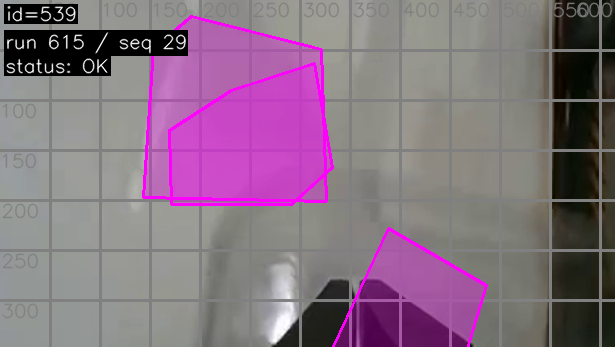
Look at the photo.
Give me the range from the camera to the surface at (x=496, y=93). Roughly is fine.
~317 millimetres
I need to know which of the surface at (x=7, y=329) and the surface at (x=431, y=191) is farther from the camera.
The surface at (x=431, y=191)
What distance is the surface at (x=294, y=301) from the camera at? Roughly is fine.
~260 millimetres
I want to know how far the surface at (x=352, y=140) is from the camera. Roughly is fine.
~293 millimetres
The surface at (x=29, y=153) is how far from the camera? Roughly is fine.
~266 millimetres
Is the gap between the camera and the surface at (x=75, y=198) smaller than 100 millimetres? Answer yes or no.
No
